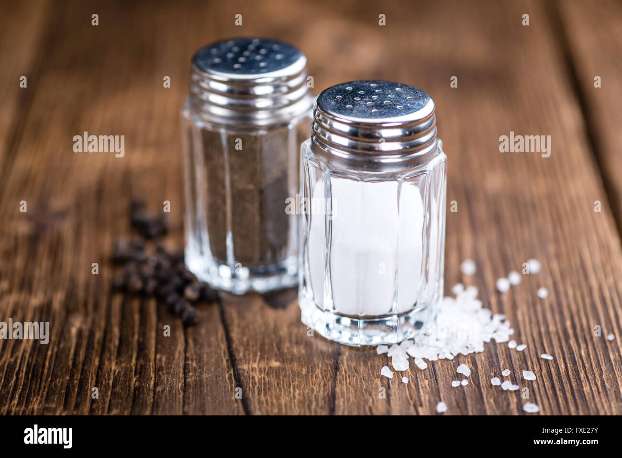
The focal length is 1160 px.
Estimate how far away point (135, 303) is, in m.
0.35
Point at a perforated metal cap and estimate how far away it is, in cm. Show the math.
Position in the image: (250, 81)
Endpoints: (192, 79), (306, 85)
Apparent size = sqrt((306 - 192)^2 + (85 - 79)^2) = 114 px
Real size: about 3.3 cm
Depth = focal length * real size / apparent size = 1160 * 3.3 / 114 = 33.6 cm
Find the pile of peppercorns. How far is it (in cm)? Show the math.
Position in the image: (157, 267)
Endpoints: (130, 211), (196, 319)
Apparent size = sqrt((196 - 130)^2 + (319 - 211)^2) = 127 px
Real size: about 3.9 cm
Depth = focal length * real size / apparent size = 1160 * 3.9 / 127 = 35.6 cm
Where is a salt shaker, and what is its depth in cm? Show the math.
Position in the image: (371, 213)
Endpoints: (367, 344), (377, 81)
Apparent size = sqrt((377 - 367)^2 + (344 - 81)^2) = 263 px
Real size: about 7.2 cm
Depth = focal length * real size / apparent size = 1160 * 7.2 / 263 = 31.8 cm
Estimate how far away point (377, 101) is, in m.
0.31
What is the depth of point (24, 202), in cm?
40.2
